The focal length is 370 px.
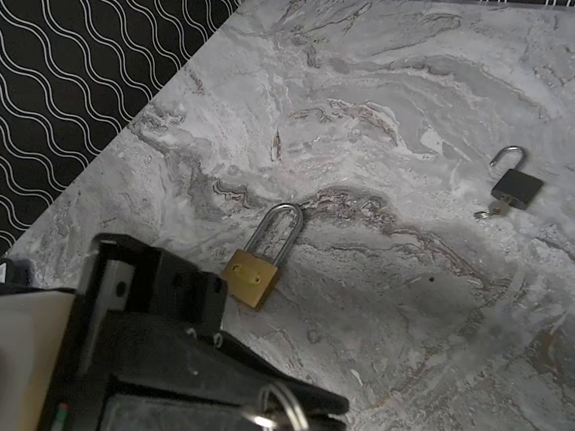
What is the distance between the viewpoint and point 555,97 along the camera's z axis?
38.1cm

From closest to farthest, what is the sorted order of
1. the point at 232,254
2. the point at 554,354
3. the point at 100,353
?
1. the point at 100,353
2. the point at 554,354
3. the point at 232,254

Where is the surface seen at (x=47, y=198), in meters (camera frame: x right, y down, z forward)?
(-0.401, -0.023, 0.633)

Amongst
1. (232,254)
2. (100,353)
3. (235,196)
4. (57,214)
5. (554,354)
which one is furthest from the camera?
(57,214)

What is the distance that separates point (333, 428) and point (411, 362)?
7.57 inches

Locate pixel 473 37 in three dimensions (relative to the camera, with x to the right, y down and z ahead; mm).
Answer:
(231, -205, 470)

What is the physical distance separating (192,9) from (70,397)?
2.445 feet

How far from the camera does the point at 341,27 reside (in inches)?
22.74

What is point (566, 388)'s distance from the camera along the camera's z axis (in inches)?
9.67

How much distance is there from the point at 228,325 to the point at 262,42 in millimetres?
452

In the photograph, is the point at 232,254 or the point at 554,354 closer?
the point at 554,354

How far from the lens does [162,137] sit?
57.5 centimetres

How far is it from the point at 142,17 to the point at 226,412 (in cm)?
70.5

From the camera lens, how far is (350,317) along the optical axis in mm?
325

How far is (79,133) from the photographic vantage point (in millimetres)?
643

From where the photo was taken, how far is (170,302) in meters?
0.167

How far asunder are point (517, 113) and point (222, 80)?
1.367 ft

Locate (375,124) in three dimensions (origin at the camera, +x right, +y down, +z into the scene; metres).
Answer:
(0.104, -0.099, 0.445)

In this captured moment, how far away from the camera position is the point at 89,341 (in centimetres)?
13.4

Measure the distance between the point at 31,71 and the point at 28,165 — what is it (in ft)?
0.430

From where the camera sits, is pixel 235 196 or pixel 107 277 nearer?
pixel 107 277

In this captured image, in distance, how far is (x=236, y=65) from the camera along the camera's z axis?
2.024 ft

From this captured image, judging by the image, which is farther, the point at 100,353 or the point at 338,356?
the point at 338,356
